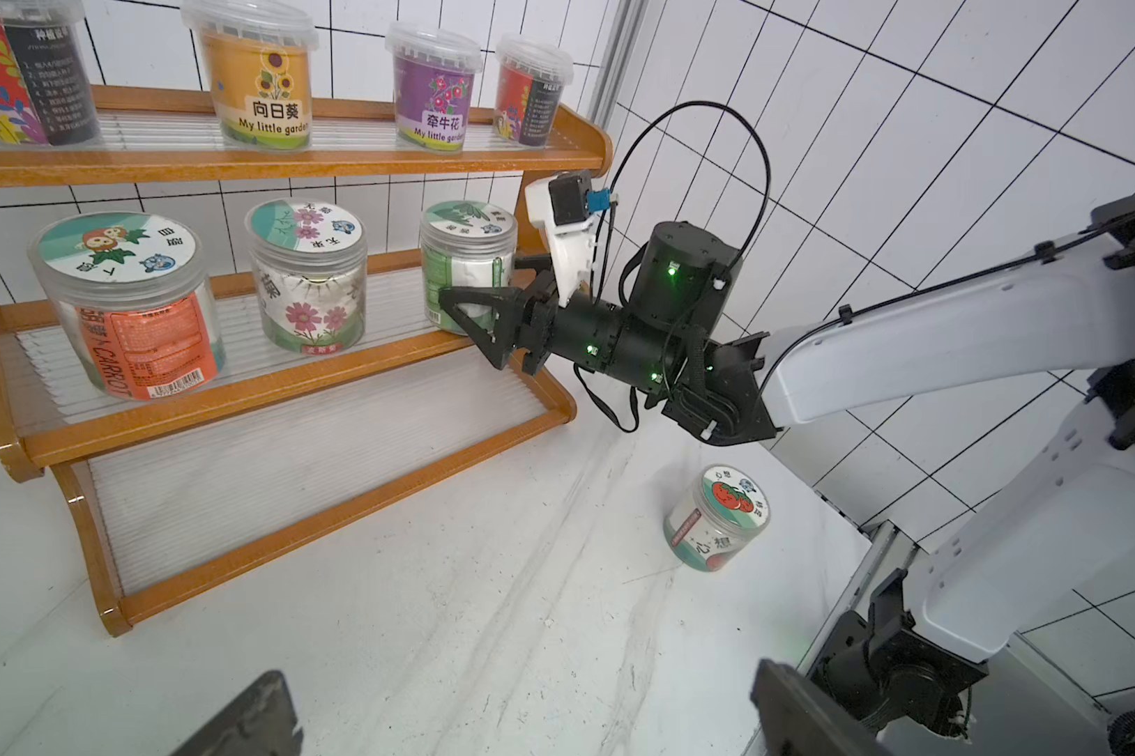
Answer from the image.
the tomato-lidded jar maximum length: 116 mm
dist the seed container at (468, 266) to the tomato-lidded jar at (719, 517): 341 mm
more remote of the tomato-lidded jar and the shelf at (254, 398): the tomato-lidded jar
